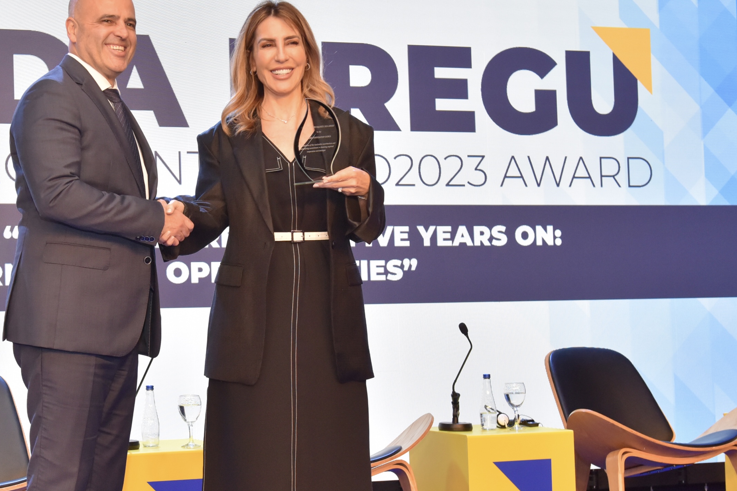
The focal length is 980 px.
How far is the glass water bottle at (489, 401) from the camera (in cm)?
439.1
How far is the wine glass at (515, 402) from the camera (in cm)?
439.5
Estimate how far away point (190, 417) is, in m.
4.16
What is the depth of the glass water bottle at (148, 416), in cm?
416.0
